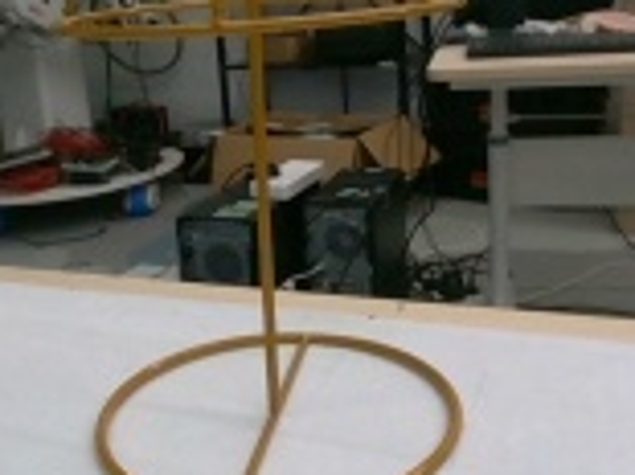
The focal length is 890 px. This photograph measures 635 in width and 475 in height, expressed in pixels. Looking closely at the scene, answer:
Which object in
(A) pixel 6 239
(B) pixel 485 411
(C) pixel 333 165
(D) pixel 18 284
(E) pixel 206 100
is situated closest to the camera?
(B) pixel 485 411

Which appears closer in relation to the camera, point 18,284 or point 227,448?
point 227,448

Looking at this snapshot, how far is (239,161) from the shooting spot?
276.2 centimetres

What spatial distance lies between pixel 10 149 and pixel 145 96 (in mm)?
717

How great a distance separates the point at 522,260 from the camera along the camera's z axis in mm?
2485

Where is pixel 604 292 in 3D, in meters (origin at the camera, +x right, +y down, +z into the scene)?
(0.684, 0.130, 2.223)

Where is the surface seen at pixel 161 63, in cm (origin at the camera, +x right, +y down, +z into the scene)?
(-63.5, -70.6, 353.6)

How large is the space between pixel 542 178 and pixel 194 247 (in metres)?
0.730

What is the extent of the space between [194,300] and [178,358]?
0.290 feet

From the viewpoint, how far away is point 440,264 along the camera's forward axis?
2.349 m

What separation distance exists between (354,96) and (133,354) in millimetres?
2962

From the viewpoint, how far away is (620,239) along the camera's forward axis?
2586 mm

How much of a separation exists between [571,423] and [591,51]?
1215 millimetres

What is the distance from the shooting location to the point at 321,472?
35.6cm

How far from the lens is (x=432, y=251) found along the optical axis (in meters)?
2.550

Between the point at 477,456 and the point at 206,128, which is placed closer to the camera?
the point at 477,456

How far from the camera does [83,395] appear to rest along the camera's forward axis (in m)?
0.427

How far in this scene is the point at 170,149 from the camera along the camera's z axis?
3.333 meters

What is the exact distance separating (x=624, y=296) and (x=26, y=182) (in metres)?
1.893

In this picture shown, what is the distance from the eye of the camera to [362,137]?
2.718 m

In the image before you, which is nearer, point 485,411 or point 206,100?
point 485,411

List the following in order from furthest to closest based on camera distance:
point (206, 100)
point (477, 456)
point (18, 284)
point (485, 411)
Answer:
point (206, 100) > point (18, 284) > point (485, 411) > point (477, 456)

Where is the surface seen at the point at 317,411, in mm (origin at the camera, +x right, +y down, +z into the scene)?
(-1, 77, 403)
